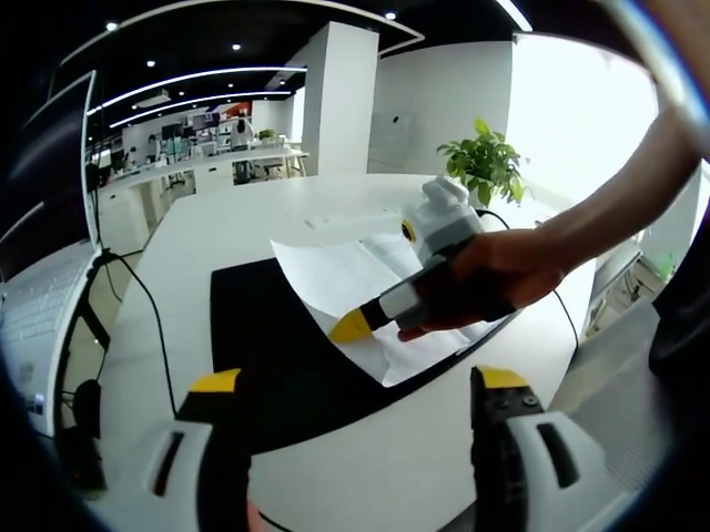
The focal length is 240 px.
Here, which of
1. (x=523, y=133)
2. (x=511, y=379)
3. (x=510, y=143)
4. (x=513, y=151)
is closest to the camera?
(x=511, y=379)

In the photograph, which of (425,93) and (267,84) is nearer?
(425,93)

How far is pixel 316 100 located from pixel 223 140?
262.2 centimetres

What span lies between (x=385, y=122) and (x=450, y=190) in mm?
3593

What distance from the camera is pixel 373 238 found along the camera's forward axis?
0.484 meters

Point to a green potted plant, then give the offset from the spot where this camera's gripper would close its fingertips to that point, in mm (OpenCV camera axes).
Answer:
(484, 165), offset (493, -452, 646)

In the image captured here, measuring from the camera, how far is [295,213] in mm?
622

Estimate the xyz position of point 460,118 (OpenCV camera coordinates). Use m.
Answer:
(1.243, -1.785, 2.211)

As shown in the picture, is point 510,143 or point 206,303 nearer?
point 206,303

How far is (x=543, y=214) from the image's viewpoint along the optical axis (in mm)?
1071

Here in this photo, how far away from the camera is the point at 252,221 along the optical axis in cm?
56.4

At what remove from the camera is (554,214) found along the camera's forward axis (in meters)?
1.183

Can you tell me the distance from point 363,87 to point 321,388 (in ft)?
10.579

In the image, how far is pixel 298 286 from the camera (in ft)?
1.143

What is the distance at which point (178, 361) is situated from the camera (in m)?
0.204

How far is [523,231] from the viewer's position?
0.163m

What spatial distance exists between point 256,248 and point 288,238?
7.7 cm

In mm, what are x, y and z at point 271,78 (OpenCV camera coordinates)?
(-2417, -5237, 4611)
